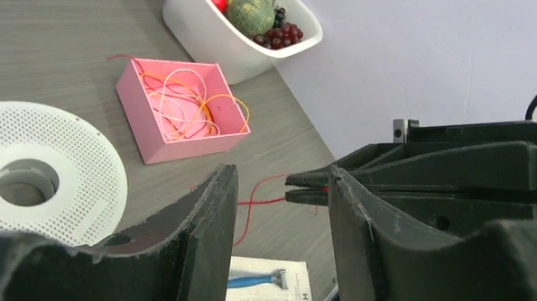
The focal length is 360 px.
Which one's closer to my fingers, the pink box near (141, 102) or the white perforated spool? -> white perforated spool
